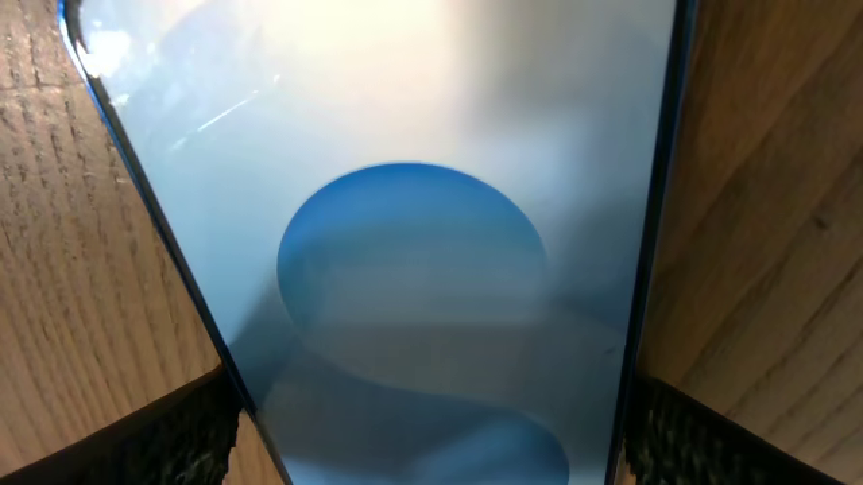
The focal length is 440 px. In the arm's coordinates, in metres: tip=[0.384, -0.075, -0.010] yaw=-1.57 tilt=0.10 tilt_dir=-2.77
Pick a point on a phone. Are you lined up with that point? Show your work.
Phone: pixel (397, 154)
Going straight down, the gripper lands at: (430, 397)
Gap right in the image ≈ -0.005 m
Gap up in the image ≈ 0.057 m
Image right, in the arm's axes = (cos(yaw), sin(yaw)) = (cos(-1.57), sin(-1.57)) = (0.001, -1.000)
Image up, in the arm's axes = (-sin(yaw), cos(yaw)) = (1.000, 0.001)
Move = gap right × image right + gap up × image up = -0.005 × (0.001, -1.000) + 0.057 × (1.000, 0.001) = (0.057, 0.005) m
New position = tip + move = (0.384, -0.075) + (0.057, 0.005) = (0.441, -0.070) m
Distance to move = √(0.057² + 0.005²) = 0.057 m
Lined up (within 0.02 m)? 0.057 ≥ 0.02, so no
